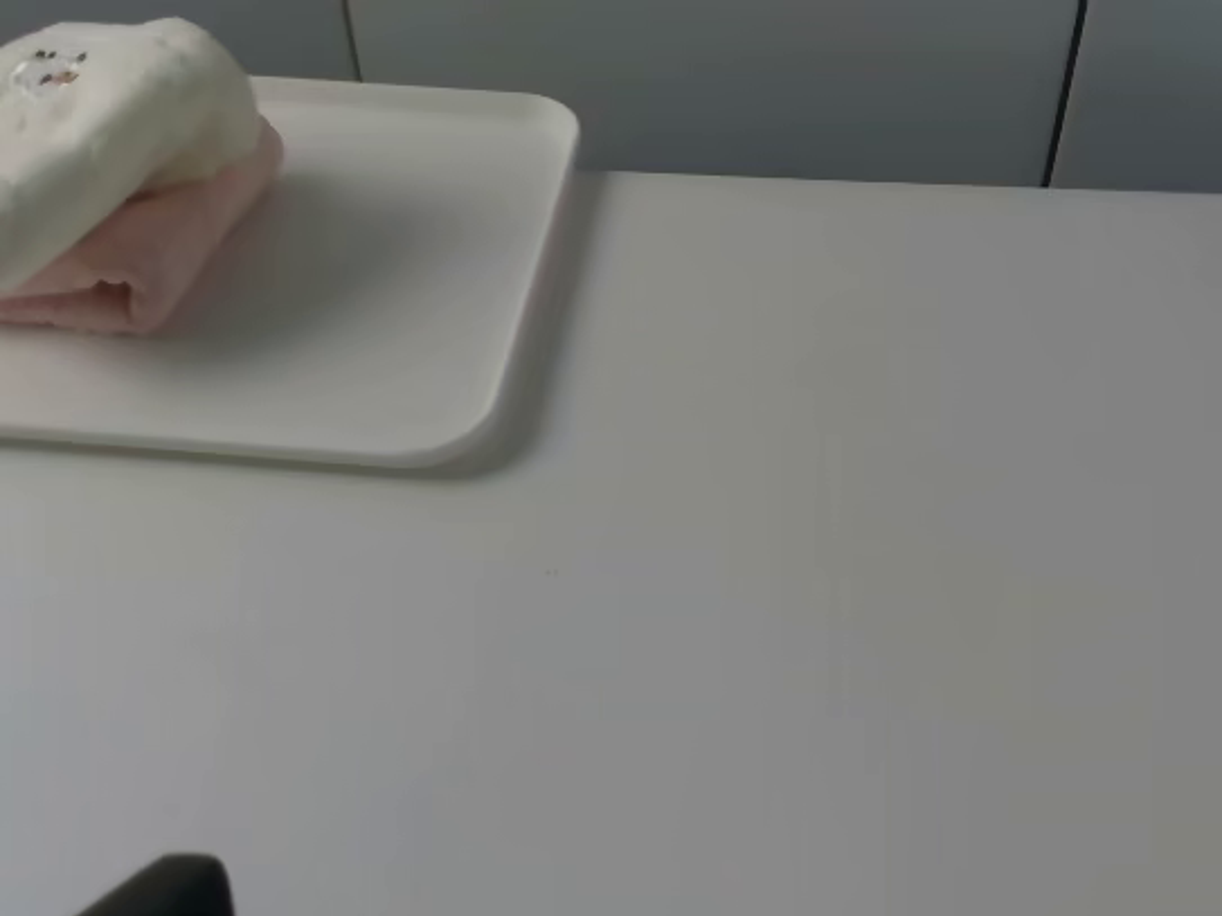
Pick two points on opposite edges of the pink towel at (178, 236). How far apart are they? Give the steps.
True size ≈ 11.8 cm
Edges: (62, 327), (283, 154)
Apparent size = sqrt((283 - 62)^2 + (327 - 154)^2) = 281 px
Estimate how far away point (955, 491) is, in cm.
50.2
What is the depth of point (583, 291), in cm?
57.5
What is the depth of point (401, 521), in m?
0.485
